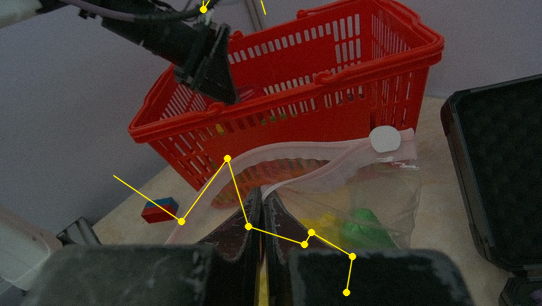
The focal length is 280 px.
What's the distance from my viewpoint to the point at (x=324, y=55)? The z-distance from the camera to the point at (x=324, y=55) is 62.2 centimeters.
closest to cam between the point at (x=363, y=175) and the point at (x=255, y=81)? Comparing how far the point at (x=363, y=175) and the point at (x=255, y=81) are from the camera, the nearer is the point at (x=363, y=175).
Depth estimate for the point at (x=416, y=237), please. Measured from the camera, the point at (x=416, y=237) is 40.5 centimeters away.
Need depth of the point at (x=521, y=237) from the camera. The distance between the camera and the point at (x=521, y=237) comes out to 30.8 centimeters.
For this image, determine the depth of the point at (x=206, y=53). The estimated depth of the point at (x=206, y=53) from the camera is 37.3 centimeters.
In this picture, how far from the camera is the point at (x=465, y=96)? The distance between the lens and the point at (x=465, y=96) is 33.5 centimeters.
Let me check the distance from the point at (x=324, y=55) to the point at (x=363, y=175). Between the point at (x=324, y=55) and the point at (x=363, y=175), the distance is 52.1 centimeters.
